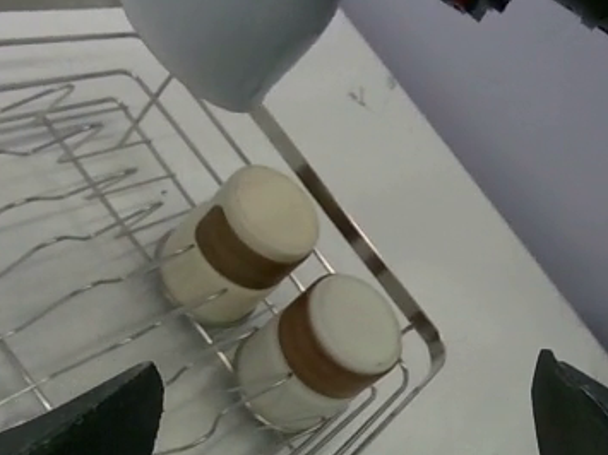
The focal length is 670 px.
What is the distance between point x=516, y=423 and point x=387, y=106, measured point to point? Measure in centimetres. 38.6 cm
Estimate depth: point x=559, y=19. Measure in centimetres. 74.4 cm
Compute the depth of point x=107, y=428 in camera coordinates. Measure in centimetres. 12.0 cm
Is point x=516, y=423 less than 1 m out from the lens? yes
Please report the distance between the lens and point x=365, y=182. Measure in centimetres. 66.9 cm
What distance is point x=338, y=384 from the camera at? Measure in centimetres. 37.2 cm
